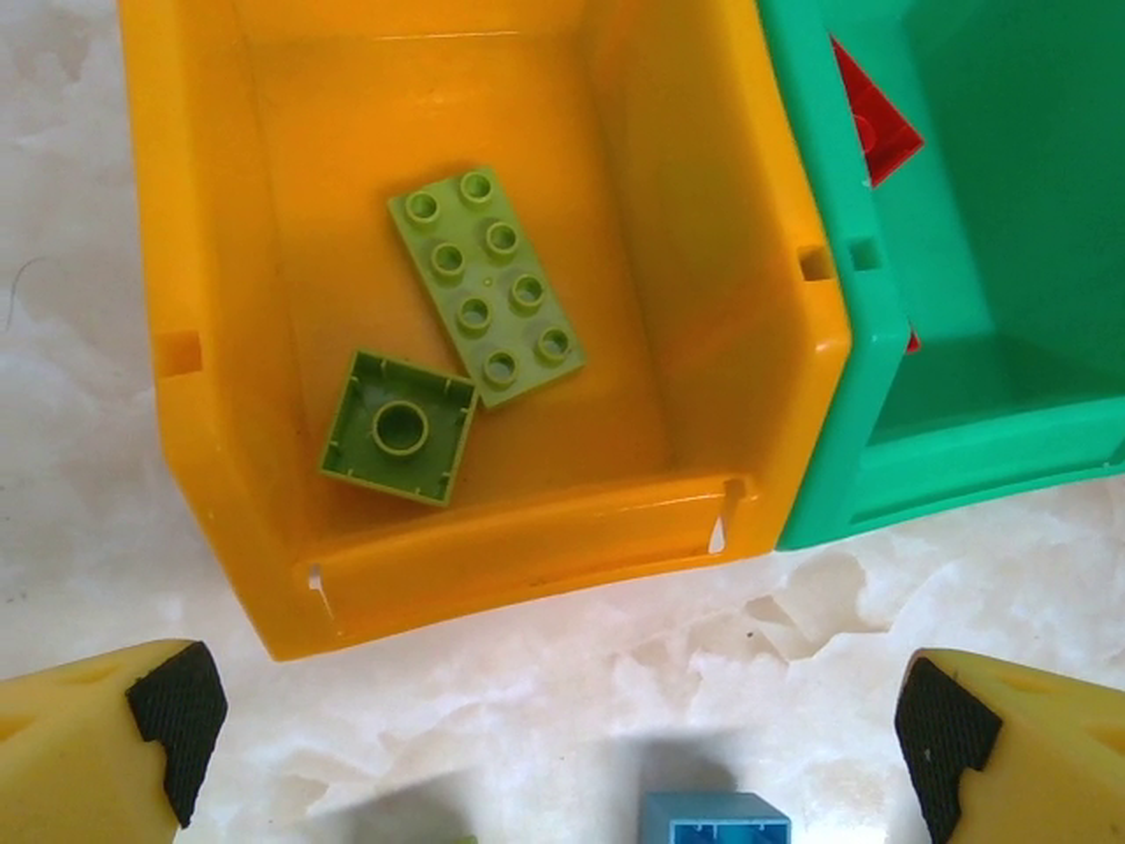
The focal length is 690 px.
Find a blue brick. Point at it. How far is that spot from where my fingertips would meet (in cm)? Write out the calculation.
Where the fingertips would meet: pixel (556, 680), depth ≈ 9.4 cm
Blue brick: pixel (712, 818), depth ≈ 16.4 cm
Ahead = object depth − fingertip depth = 16.4 − 9.4 = 7.0 cm
Right of the fingertips ≈ 3.8 cm
Down from the fingertips ≈ 5.9 cm
Total distance = √(ahead² + right² + down²) = √(7.0² + 3.8² + 5.9²) = 9.9 cm
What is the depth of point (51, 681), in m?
0.078
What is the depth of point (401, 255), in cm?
19.5
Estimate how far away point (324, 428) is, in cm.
18.3
